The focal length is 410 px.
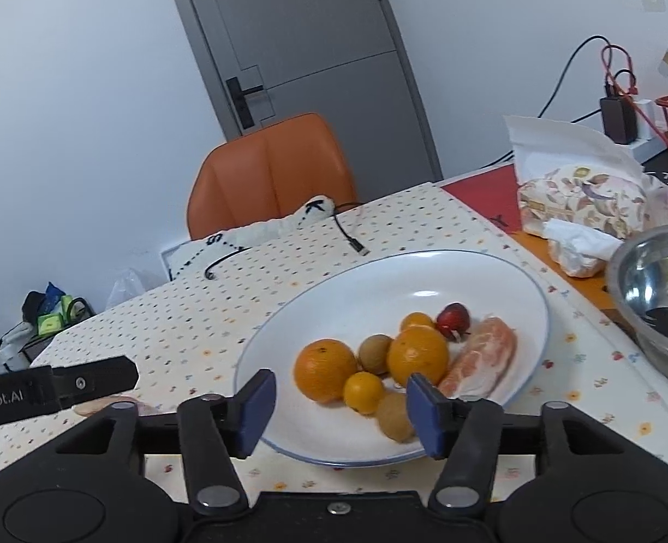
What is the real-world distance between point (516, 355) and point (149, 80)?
6.058ft

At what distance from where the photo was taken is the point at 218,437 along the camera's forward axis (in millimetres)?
75

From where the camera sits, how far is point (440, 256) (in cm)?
31.8

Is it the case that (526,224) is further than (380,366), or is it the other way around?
(526,224)

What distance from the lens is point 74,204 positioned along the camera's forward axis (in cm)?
166.3

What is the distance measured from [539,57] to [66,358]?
1.19 m

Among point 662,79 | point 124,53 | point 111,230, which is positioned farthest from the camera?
point 111,230

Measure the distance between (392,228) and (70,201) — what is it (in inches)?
70.48

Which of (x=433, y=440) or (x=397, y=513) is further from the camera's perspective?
(x=433, y=440)

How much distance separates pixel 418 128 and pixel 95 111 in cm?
151.2

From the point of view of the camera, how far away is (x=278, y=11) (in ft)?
4.97

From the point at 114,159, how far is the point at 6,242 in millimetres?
798

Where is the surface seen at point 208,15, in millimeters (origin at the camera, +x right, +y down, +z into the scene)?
(-549, -1121, 1469)

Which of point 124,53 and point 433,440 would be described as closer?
point 433,440

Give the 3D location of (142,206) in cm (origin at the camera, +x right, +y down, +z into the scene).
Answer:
(-89.1, -30.7, 173.8)

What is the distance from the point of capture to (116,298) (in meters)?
1.60

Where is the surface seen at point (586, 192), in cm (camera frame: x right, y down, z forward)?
(21.6, -6.9, 29.7)

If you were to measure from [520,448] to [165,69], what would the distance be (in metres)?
1.90

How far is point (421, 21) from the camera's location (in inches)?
53.50

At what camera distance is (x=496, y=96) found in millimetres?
1132

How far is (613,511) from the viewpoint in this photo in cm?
4.3

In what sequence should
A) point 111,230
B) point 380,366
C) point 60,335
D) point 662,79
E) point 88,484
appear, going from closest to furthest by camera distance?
point 88,484, point 380,366, point 662,79, point 60,335, point 111,230

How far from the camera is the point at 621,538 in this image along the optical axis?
0.123ft
